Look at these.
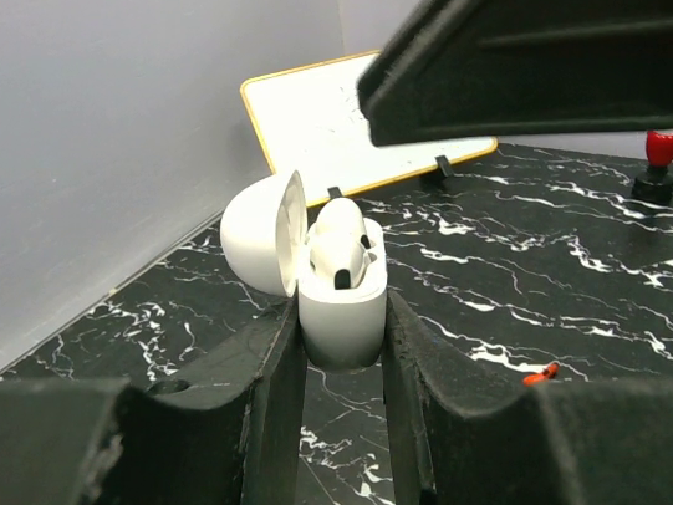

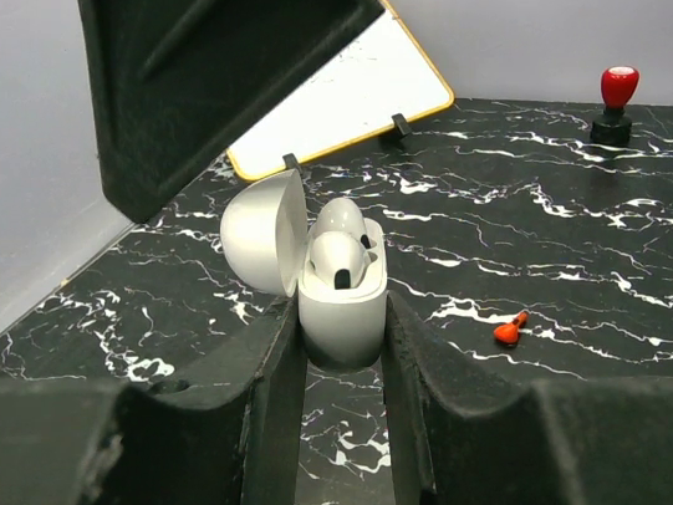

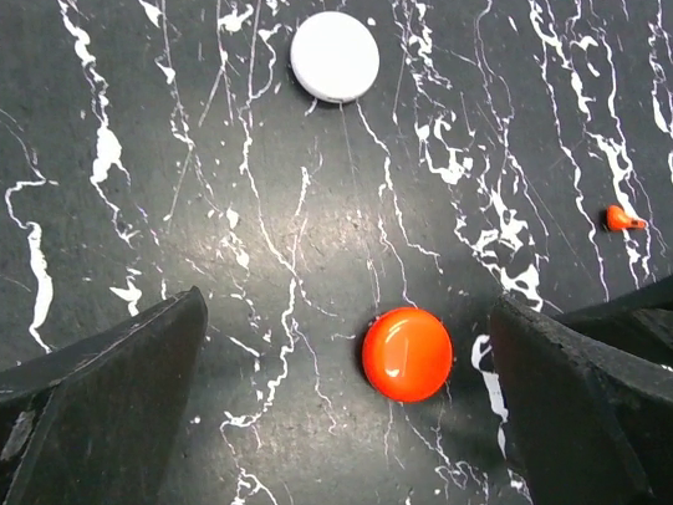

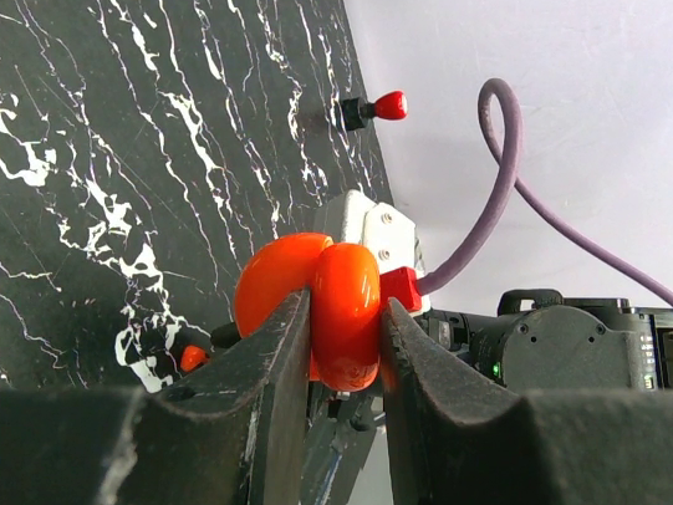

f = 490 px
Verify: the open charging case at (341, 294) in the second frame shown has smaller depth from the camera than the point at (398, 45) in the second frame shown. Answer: Yes.
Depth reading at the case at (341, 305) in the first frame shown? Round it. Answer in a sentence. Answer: The distance from the camera to the case at (341, 305) in the first frame shown is 10 cm.
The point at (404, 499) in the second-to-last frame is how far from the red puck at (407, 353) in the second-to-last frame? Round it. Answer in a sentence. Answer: The distance of the red puck at (407, 353) in the second-to-last frame from the point at (404, 499) in the second-to-last frame is about 8 cm.
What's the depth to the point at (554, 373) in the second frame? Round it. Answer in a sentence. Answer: The distance between the lens and the point at (554, 373) in the second frame is 32 cm.
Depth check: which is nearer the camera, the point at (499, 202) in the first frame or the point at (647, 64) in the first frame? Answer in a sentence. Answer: Between the point at (499, 202) in the first frame and the point at (647, 64) in the first frame, the lens is nearest to the point at (647, 64) in the first frame.
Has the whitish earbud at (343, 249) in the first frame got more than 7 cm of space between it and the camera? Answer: Yes.
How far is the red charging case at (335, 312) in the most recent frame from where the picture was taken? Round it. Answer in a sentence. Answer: The camera is separated from the red charging case at (335, 312) in the most recent frame by 13 cm.
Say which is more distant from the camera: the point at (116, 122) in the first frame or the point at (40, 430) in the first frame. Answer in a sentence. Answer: Between the point at (116, 122) in the first frame and the point at (40, 430) in the first frame, the object deeper in the scene is the point at (116, 122) in the first frame.
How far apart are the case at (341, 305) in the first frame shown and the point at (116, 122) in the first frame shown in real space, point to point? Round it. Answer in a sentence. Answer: A string stretched from the case at (341, 305) in the first frame shown to the point at (116, 122) in the first frame shown would measure 53 cm.
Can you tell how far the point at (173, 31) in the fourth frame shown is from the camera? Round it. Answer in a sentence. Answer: The range from the camera to the point at (173, 31) in the fourth frame shown is 35 cm.
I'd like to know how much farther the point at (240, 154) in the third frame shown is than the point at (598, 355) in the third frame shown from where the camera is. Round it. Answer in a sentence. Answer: Along the optical axis, the point at (240, 154) in the third frame shown lies beyond the point at (598, 355) in the third frame shown by 17 cm.
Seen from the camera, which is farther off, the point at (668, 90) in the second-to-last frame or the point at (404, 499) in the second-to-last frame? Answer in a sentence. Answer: Of the point at (668, 90) in the second-to-last frame and the point at (404, 499) in the second-to-last frame, the more distant from the viewpoint is the point at (668, 90) in the second-to-last frame.
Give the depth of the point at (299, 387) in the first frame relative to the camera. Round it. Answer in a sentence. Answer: The range from the camera to the point at (299, 387) in the first frame is 13 cm.
